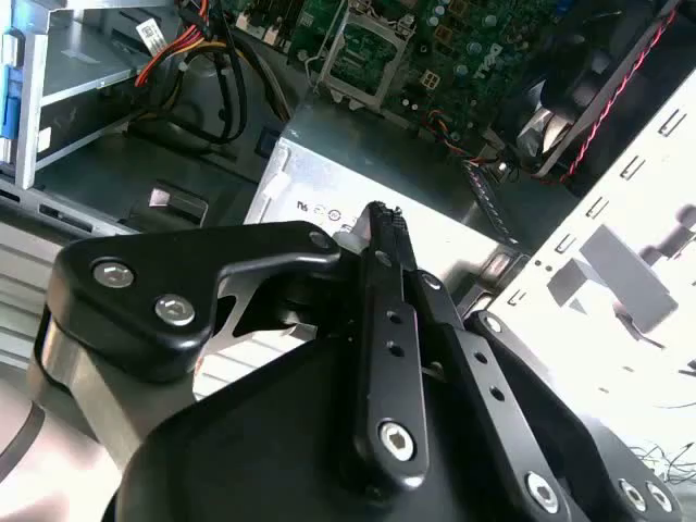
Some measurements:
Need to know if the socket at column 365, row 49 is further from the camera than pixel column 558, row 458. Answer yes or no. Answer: yes
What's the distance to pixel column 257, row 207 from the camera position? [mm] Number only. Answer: 224
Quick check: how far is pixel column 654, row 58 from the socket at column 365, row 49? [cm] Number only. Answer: 18.1
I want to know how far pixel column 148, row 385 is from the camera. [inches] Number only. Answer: 2.8
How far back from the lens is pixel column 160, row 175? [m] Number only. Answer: 0.322
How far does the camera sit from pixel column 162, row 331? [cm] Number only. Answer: 6.9
